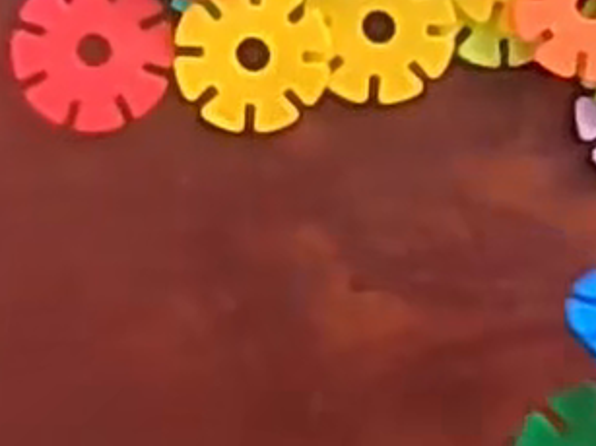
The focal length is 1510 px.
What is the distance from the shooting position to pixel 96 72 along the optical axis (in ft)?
1.01

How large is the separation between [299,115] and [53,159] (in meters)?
0.05

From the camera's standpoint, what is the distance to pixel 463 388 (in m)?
0.31

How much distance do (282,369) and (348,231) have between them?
1.26 inches

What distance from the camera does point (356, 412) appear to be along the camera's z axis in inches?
12.25

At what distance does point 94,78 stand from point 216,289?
0.164 feet

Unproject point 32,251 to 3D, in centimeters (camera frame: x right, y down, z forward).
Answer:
(-5.4, 0.6, 30.9)

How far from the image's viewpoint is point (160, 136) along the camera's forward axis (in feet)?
1.02

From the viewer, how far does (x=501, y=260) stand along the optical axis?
319mm

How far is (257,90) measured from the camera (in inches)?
12.30

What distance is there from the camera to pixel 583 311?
270mm

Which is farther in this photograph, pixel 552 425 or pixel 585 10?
pixel 585 10

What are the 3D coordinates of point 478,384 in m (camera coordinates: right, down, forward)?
(0.037, 0.034, 0.314)

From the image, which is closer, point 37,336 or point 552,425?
point 552,425

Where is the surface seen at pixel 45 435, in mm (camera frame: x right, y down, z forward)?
(-51, 43, 307)

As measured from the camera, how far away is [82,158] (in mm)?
310

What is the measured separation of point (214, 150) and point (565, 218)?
0.08 meters

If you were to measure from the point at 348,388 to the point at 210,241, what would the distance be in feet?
0.14

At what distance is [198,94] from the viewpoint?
0.31m

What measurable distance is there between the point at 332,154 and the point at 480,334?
1.92 inches
